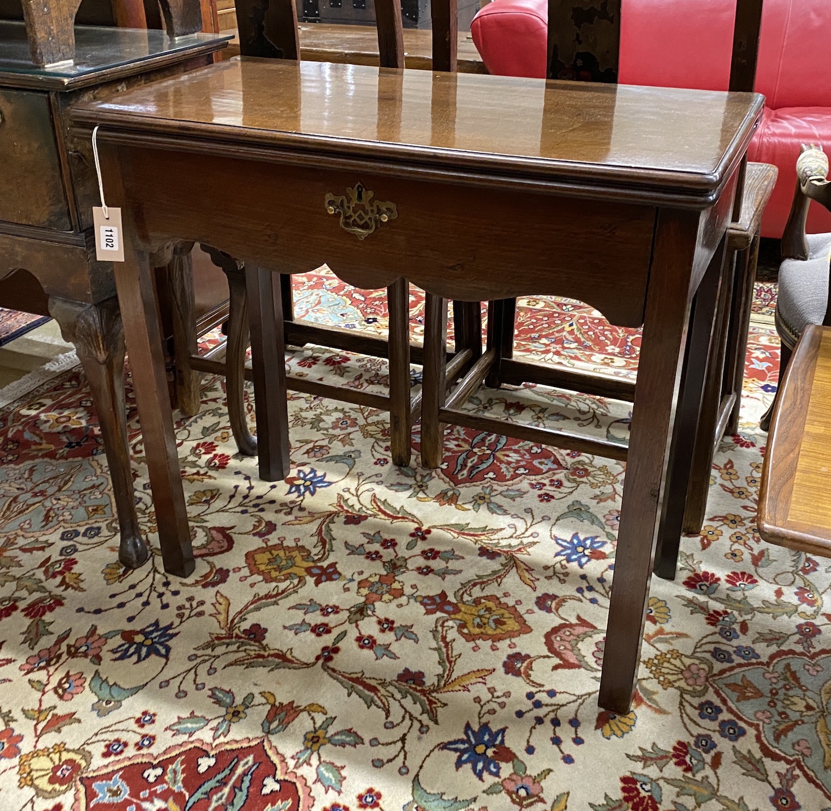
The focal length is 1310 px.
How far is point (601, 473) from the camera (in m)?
2.15
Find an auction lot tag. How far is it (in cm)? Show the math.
Pixel: (108, 234)
Edges: (107, 206), (111, 261)
Size in the image = √((111 − 107)² + (261 − 206)²) = 55 px
Physical size ≈ 6.8 cm
Depth = focal length × physical size ÷ size in the image = 1310 × 6.8 ÷ 55 = 162.0 cm
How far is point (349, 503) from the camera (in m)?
2.06
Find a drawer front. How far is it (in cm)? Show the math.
Pixel: (400, 230)
Edges: (105, 176), (649, 263)
Size in the image = √((649 − 105)² + (263 − 176)²) = 551 px
Physical size ≈ 61.6 cm
Depth = focal length × physical size ÷ size in the image = 1310 × 61.6 ÷ 551 = 146.5 cm
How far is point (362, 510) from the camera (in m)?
2.05
